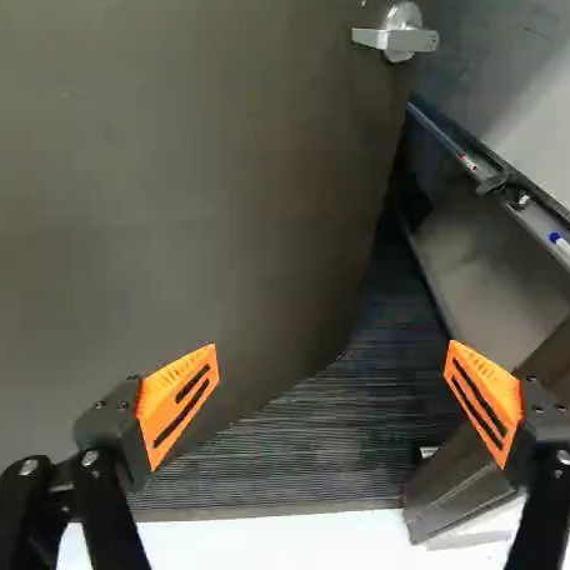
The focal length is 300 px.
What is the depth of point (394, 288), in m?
1.54
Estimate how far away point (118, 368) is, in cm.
56.2
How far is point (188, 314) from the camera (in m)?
0.59
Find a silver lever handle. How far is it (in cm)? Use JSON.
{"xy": [400, 39], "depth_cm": 44.9}
